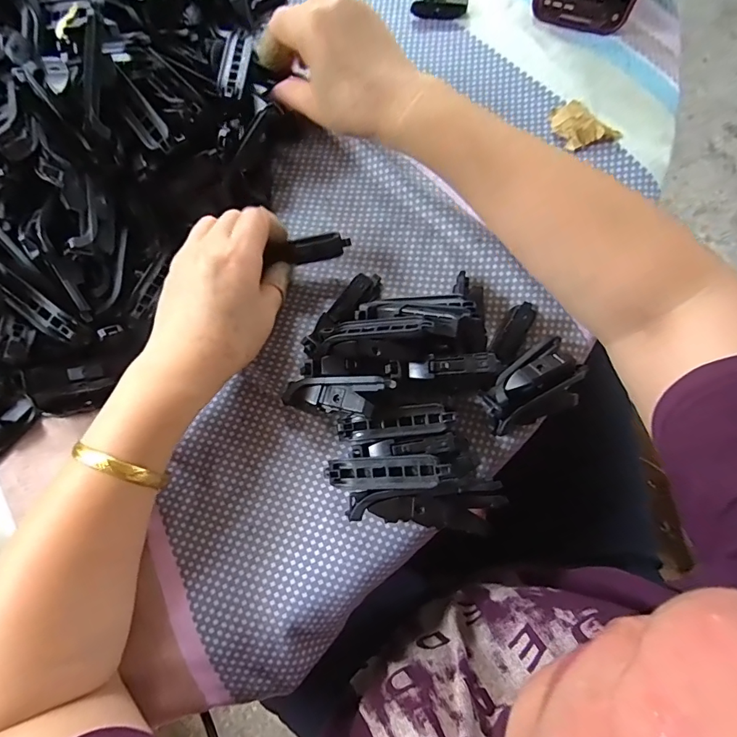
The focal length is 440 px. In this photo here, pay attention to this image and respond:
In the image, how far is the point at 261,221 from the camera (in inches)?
10.42

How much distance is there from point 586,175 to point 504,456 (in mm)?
172

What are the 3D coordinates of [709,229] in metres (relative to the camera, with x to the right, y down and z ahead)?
(0.943, -0.385, 1.288)

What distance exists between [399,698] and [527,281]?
282 millimetres

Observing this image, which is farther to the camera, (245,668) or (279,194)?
(279,194)

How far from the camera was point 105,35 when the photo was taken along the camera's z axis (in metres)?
0.29

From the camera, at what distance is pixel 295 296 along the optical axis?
12.37 inches

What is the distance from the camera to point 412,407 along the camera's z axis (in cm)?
27.2

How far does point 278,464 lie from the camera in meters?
0.28

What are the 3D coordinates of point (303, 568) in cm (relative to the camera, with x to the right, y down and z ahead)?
(-4.1, 12.5, 26.5)

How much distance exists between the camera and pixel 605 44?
0.38 metres

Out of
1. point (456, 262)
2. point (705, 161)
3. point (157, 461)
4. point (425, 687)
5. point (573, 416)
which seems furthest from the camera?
point (705, 161)

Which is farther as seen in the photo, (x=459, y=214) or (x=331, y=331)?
(x=459, y=214)

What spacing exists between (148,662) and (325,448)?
0.17m

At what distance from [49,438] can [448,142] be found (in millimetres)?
322

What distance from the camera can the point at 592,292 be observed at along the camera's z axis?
0.908ft

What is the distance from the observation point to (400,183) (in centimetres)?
33.5

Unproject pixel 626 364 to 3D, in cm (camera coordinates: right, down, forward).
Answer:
(16.2, -0.2, 28.7)

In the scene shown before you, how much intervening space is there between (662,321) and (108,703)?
1.217ft

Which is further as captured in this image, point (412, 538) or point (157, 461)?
point (412, 538)

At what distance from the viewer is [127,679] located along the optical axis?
247mm

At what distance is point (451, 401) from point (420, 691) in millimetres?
178

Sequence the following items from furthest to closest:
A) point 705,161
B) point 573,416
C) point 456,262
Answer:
point 705,161
point 573,416
point 456,262
